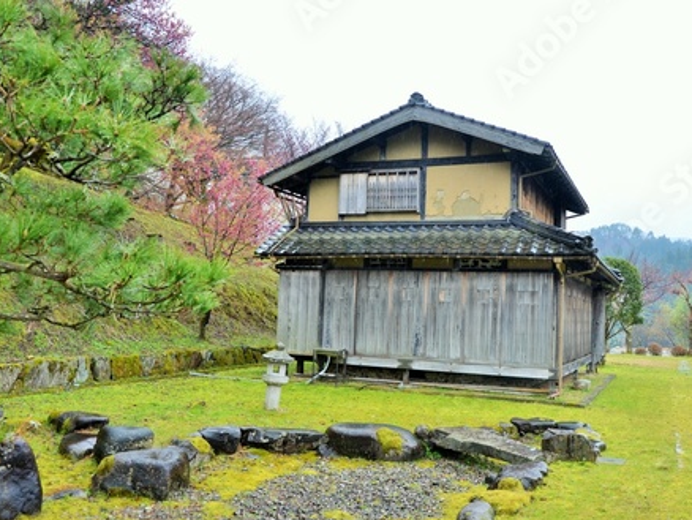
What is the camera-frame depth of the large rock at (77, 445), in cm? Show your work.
Edges: (59, 444), (95, 444)
Actual span parallel to the image plane ≈ 36.1 cm
Span in pixels = 95 − 59 = 36 px
Focal length ≈ 560 px
Depth = focal length × actual span ÷ span in pixels = 560 × 36.1 ÷ 36 = 561.6 cm
